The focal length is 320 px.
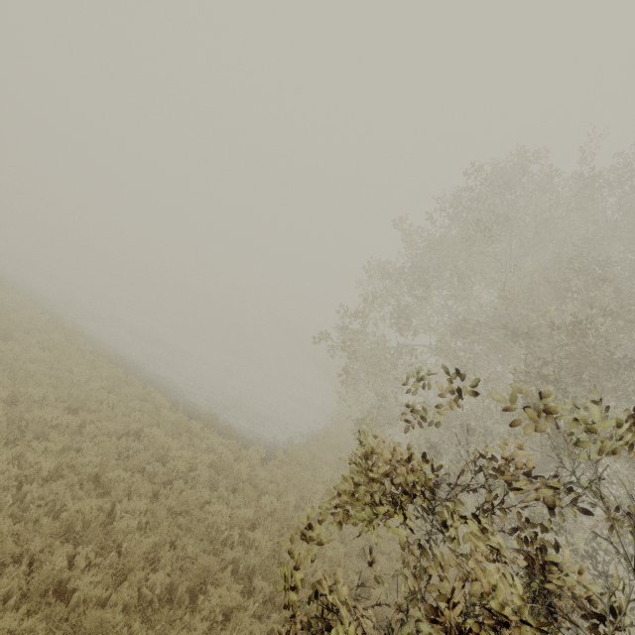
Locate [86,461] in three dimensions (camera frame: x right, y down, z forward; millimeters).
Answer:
(-5251, 3286, 7227)

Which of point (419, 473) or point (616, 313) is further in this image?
point (616, 313)

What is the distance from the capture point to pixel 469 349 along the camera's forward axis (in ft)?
40.5

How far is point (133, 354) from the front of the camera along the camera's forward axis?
606 inches

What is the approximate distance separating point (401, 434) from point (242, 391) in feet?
41.7

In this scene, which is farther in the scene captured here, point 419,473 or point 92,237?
point 92,237

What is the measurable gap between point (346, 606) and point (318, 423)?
681 inches

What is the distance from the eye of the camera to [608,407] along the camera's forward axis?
238 centimetres

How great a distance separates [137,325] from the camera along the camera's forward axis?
2033 centimetres

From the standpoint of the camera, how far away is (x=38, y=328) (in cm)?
1246

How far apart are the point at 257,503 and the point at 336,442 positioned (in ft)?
22.6

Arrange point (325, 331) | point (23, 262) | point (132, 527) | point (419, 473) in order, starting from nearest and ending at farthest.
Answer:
point (419, 473) → point (132, 527) → point (325, 331) → point (23, 262)

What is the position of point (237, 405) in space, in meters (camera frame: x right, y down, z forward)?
(-3.98, 4.37, 15.81)

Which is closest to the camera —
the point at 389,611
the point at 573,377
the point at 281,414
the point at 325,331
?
the point at 389,611

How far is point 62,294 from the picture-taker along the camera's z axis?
18781mm

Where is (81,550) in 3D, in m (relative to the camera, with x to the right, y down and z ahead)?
(-3.86, 3.82, 5.21)

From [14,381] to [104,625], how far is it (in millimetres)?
7295

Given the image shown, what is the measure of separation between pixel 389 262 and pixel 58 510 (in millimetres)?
15547

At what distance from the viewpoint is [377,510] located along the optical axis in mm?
2699

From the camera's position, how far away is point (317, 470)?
11.9m

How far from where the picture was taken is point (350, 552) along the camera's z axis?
9109mm

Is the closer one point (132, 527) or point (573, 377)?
point (132, 527)

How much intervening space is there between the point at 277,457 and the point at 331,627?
9.46m
